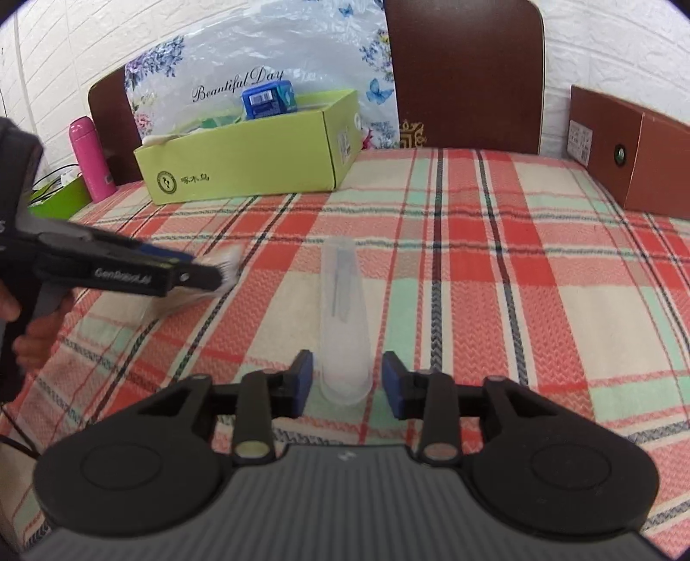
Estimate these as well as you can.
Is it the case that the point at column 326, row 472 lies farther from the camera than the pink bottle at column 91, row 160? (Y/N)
N
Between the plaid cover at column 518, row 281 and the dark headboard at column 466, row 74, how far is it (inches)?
Best guess: 12.0 in.
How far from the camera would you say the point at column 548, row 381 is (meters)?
The depth is 0.146 m.
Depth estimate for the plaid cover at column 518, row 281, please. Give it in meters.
I'd estimate 0.206 m.
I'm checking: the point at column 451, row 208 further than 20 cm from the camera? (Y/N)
Y
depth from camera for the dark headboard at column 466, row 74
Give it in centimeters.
I'd say 33.8 cm.
